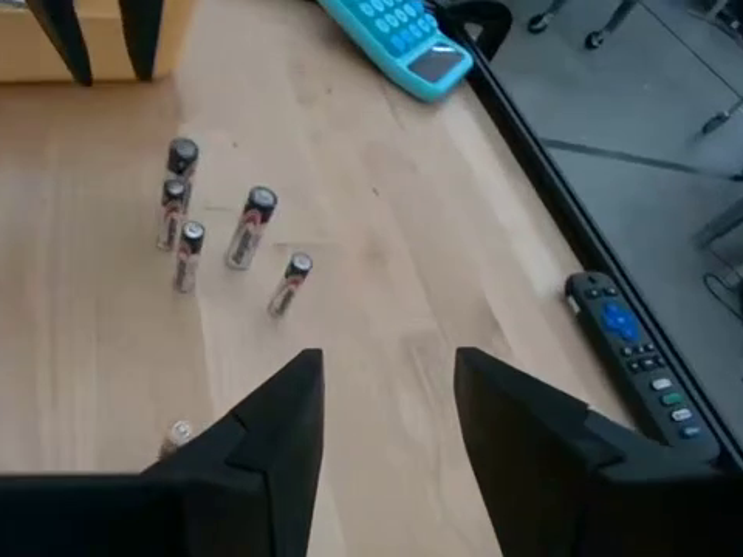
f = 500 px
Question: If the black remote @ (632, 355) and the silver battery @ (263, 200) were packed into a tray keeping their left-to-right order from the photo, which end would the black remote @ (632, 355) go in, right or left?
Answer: right

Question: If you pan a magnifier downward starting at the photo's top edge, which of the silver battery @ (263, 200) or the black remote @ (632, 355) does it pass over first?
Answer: the silver battery

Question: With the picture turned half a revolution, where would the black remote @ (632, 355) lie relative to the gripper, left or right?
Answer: left

